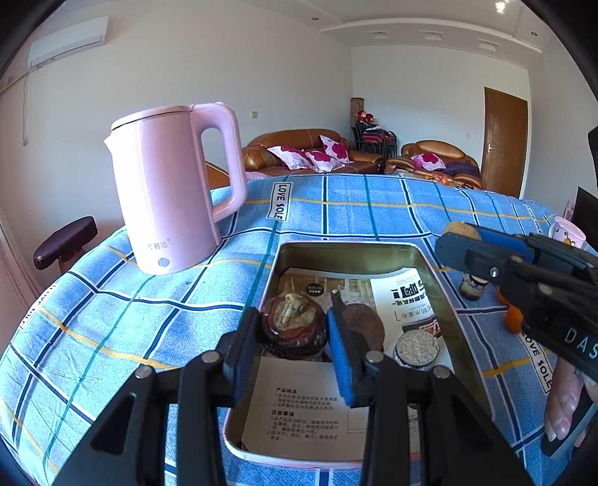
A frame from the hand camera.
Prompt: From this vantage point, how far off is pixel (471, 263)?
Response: 0.09 m.

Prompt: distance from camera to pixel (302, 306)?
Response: 0.11 m.

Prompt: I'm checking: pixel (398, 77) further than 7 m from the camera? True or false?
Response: False.

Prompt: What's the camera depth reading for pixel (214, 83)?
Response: 1.81 m.

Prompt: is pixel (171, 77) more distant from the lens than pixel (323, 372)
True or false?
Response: True.

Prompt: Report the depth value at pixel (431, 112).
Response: 2.84 m.

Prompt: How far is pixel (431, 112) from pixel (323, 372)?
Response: 4.44 m.

